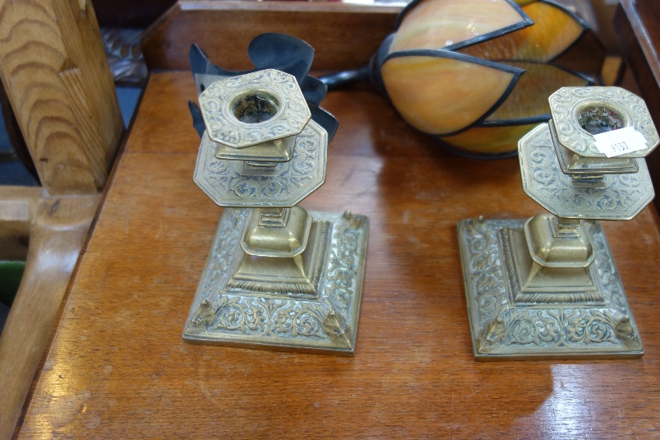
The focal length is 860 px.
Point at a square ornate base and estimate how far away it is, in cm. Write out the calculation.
Location: (541, 308)
Endpoints: (462, 266), (643, 349)
Size in pixels = sqrt((643 - 462)^2 + (349 - 266)^2) = 199 px
Actual size ≈ 13.1 cm
Distance = focal length * actual size / size in pixels = 860 * 13.1 / 199 = 56.6 cm
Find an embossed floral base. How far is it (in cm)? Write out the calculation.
Location: (283, 308)
Endpoints: (190, 313), (362, 275)
Size in pixels = sqrt((362 - 190)^2 + (313 - 275)^2) = 176 px
Actual size ≈ 11.6 cm
Distance = focal length * actual size / size in pixels = 860 * 11.6 / 176 = 56.7 cm
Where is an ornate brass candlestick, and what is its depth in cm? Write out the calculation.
Location: (268, 224)
Endpoints: (248, 74), (293, 348)
Size in pixels = sqrt((293 - 248)^2 + (348 - 74)^2) = 278 px
Actual size ≈ 18.0 cm
Distance = focal length * actual size / size in pixels = 860 * 18.0 / 278 = 55.7 cm
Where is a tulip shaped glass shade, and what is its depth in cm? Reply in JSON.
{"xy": [487, 53], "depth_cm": 66.5}
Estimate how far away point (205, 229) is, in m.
0.620
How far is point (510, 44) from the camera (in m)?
0.668
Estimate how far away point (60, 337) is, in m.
0.558
